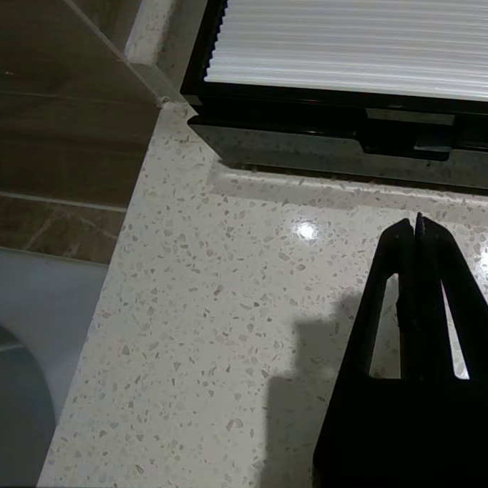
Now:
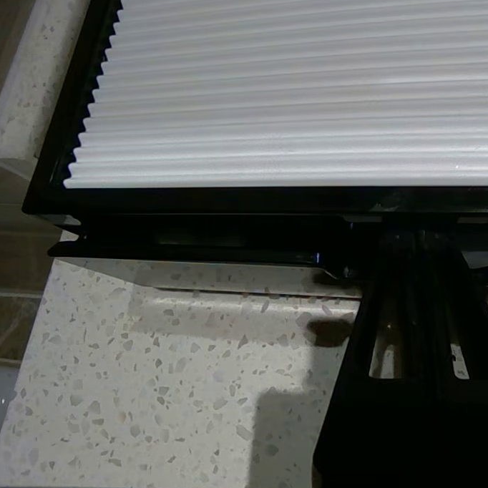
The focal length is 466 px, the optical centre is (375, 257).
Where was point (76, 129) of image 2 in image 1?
[213, 39]
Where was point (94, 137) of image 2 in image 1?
[223, 49]
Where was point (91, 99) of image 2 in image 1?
[217, 29]
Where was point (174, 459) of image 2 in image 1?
[236, 270]
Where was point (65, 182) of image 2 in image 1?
[204, 78]
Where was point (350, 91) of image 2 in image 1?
[376, 40]
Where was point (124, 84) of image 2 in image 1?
[239, 22]
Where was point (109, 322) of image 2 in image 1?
[191, 185]
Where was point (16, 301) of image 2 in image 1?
[46, 206]
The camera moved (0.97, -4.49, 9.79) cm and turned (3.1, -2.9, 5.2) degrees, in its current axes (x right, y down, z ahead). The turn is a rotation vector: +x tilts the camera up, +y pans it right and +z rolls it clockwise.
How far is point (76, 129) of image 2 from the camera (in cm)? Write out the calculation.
Same point in image 1: (213, 39)
Lens distortion: small
With the camera's turn undone = (213, 39) rotated by (-3.1, 2.9, -5.2) degrees = (225, 86)
Disparity in x = 225 - 76 = 149 px
Pixels from centre = 225 - 375 = -150 px
Depth = (focal length · move right - pixels from centre · move ahead) / disparity = (466 · 0.97 - (-150) · 9.79) / 149 = (452.02 - (-1468.5)) / 149 = 1920.52 / 149 = 12.9 cm
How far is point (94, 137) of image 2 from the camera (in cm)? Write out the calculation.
Same point in image 1: (223, 49)
Lens distortion: small
With the camera's turn undone = (223, 49) rotated by (-3.1, 2.9, -5.2) degrees = (235, 94)
Disparity in x = 235 - 94 = 141 px
Pixels from centre = 235 - 375 = -140 px
Depth = (focal length · move right - pixels from centre · move ahead) / disparity = (466 · 0.97 - (-140) · 9.79) / 141 = (452.02 - (-1370.6)) / 141 = 1822.62 / 141 = 12.9 cm
